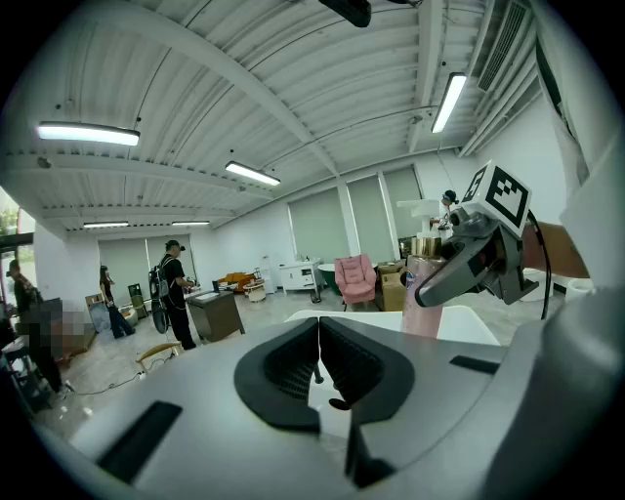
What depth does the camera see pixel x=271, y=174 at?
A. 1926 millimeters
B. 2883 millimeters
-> B. 2883 millimeters
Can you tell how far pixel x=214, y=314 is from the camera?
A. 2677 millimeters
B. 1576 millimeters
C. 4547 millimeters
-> B. 1576 millimeters
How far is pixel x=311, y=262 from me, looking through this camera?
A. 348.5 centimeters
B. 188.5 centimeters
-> A. 348.5 centimeters
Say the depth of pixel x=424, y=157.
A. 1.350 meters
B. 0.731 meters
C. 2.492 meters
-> C. 2.492 meters
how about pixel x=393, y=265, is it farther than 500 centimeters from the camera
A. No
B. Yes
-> A. No
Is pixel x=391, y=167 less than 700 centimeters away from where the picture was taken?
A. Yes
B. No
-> A. Yes
